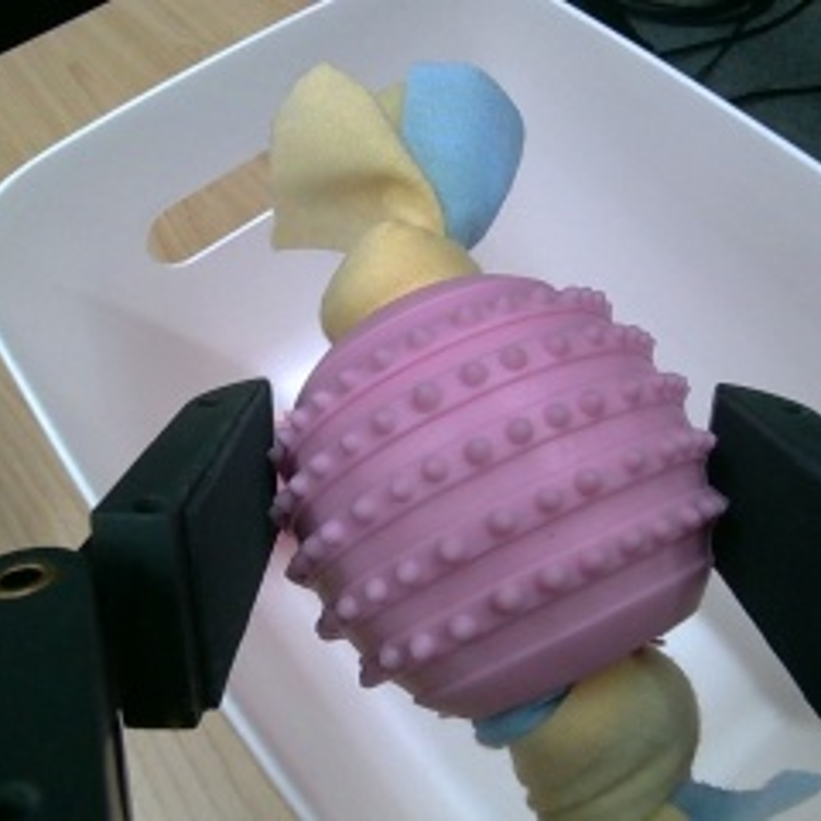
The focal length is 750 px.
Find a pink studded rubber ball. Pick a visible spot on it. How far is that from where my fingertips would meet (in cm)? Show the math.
Where the fingertips would meet: at (488, 453), depth ≈ 11.2 cm
Pink studded rubber ball: at (497, 504), depth ≈ 7.8 cm
Ahead = object depth − fingertip depth = 7.8 − 11.2 = -3.4 cm
Right of the fingertips ≈ -0.2 cm
Down from the fingertips ≈ 0.3 cm
Straight-line distance = √(ahead² + right² + down²) = √((-3.4)² + (-0.2)² + 0.3²) = 3.4 cm
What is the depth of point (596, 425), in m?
0.083
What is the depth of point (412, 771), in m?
0.254
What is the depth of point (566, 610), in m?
0.080
